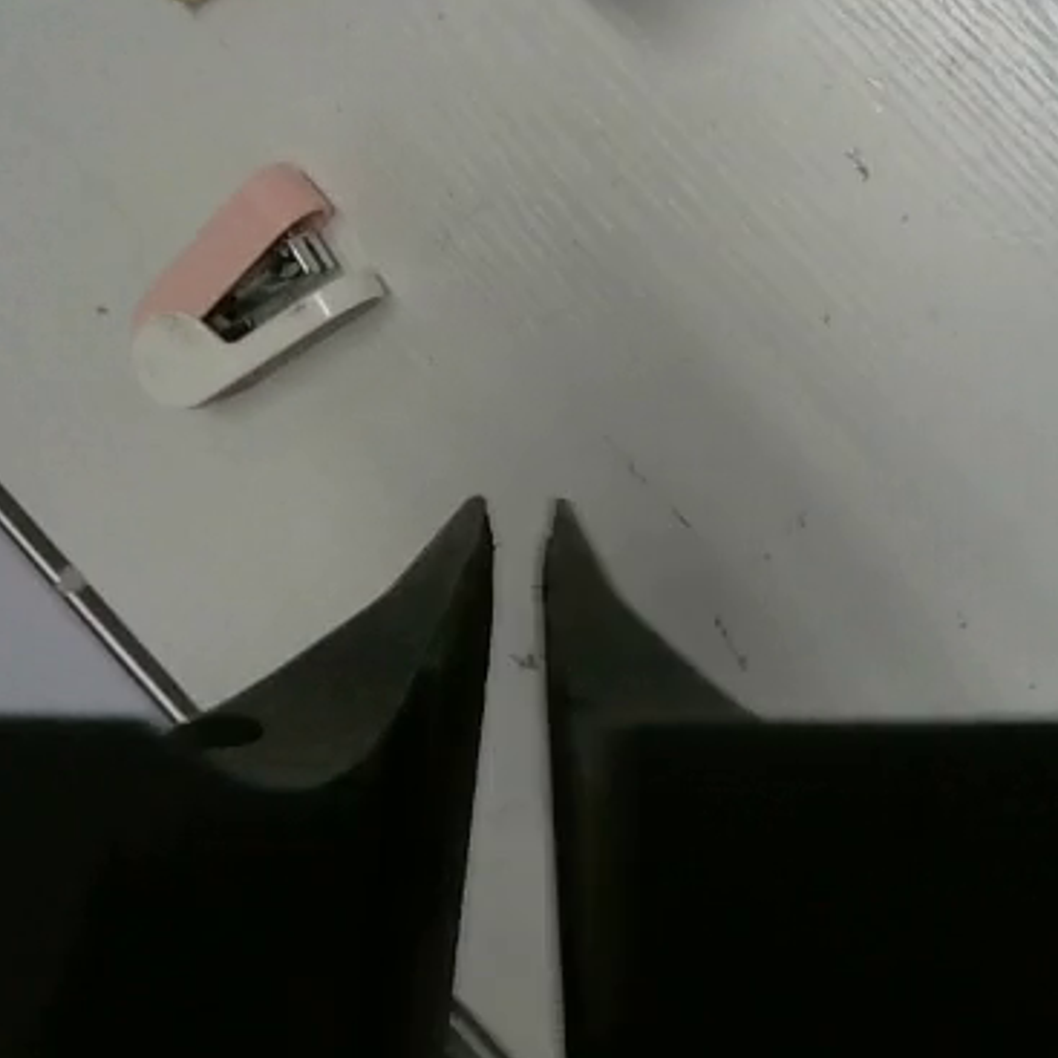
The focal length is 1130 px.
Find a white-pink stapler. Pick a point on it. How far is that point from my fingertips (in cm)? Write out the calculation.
Where the fingertips would meet: pixel (517, 520), depth ≈ 14.9 cm
White-pink stapler: pixel (255, 289), depth ≈ 28.7 cm
Ahead = object depth - fingertip depth = 28.7 - 14.9 = 13.8 cm
Right of the fingertips ≈ -7.3 cm
Down from the fingertips ≈ -4.3 cm
Distance = √(ahead² + right² + down²) = √(13.8² + (-7.3)² + (-4.3)²) = 16.2 cm
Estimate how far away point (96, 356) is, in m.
0.326
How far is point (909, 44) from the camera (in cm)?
25.6
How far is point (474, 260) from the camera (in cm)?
29.2
